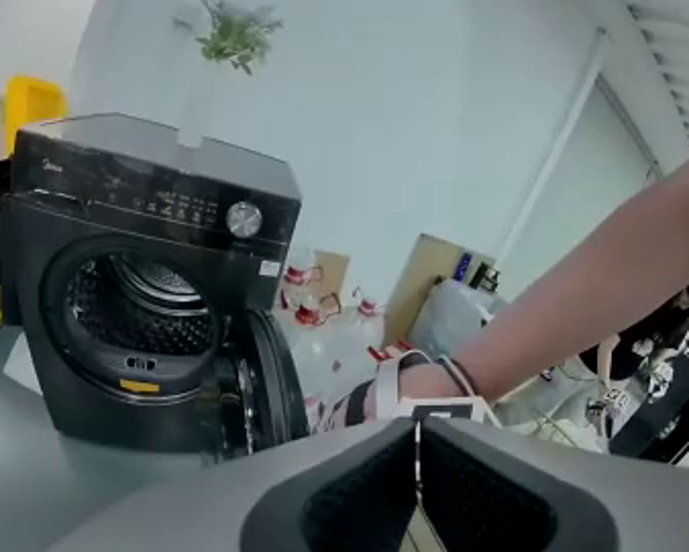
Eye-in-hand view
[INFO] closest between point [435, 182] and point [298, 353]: point [298, 353]
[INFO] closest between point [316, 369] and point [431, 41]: point [316, 369]
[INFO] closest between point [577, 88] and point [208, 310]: point [208, 310]
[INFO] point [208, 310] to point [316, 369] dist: 403 millimetres
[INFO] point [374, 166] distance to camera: 1343 millimetres
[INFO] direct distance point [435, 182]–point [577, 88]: 1157 millimetres
